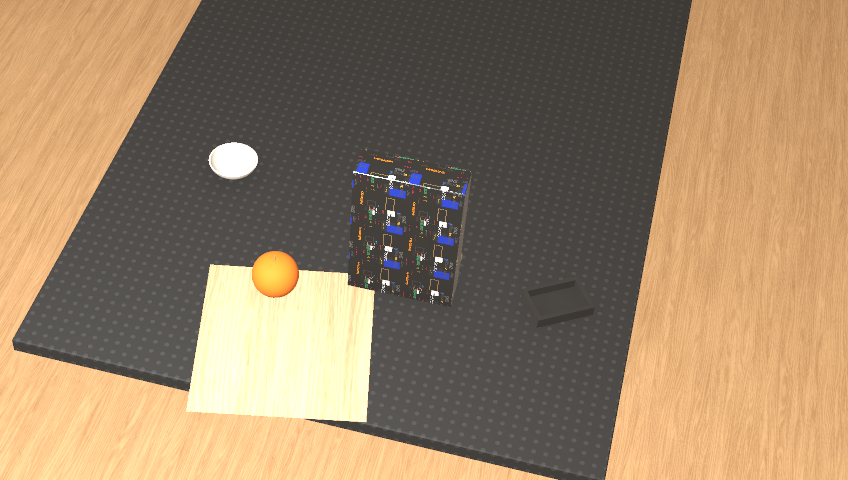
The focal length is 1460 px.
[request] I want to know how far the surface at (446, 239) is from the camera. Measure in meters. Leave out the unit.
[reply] 2.37
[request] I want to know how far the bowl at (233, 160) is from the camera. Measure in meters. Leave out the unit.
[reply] 2.69
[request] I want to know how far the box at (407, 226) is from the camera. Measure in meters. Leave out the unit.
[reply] 2.37
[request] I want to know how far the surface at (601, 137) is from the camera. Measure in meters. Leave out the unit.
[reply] 2.80
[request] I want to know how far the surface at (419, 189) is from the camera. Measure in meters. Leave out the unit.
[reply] 2.30
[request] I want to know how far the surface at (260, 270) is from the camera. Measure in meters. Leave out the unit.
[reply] 2.43
